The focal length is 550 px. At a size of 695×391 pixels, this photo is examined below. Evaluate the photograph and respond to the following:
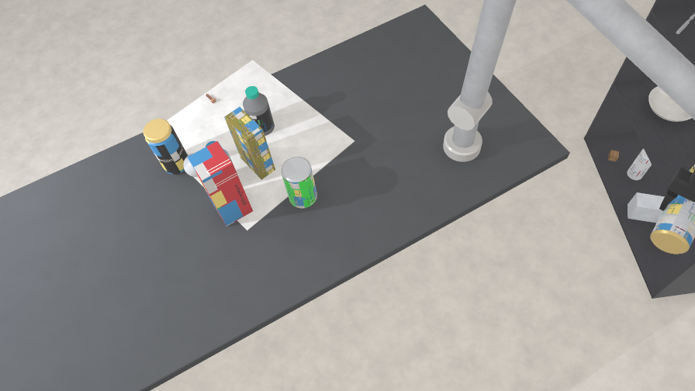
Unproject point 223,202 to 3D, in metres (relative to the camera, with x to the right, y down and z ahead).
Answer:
(-0.268, 0.016, 1.179)

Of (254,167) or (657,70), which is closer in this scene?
(657,70)

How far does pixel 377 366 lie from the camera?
5.564ft

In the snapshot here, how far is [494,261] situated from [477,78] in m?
0.923

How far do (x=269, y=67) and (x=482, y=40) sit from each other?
151.0cm

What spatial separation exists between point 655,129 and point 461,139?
83.0 cm

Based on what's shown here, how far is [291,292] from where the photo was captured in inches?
45.95

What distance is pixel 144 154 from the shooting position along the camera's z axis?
1375mm

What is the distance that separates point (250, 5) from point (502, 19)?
73.90 inches

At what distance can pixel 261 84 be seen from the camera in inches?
57.85

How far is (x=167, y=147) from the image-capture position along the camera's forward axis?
4.072 ft

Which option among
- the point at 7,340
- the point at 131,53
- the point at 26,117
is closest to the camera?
the point at 7,340

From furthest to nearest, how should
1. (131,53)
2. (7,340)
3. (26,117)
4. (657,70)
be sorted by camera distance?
(131,53), (26,117), (7,340), (657,70)

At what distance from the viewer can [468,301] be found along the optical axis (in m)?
1.784

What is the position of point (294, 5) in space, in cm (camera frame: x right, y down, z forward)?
(-24.8, -88.8, 255.4)

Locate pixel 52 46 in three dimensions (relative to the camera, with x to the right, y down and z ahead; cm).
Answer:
(-135.3, -68.5, 251.1)

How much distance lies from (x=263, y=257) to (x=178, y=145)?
0.332 metres

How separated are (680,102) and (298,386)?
129.7 cm

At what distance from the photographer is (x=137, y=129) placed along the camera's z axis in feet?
7.324

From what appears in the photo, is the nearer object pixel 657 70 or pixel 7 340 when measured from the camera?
pixel 657 70

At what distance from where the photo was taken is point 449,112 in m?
1.196

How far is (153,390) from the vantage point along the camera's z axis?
1.700 m

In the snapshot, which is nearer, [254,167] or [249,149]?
[249,149]
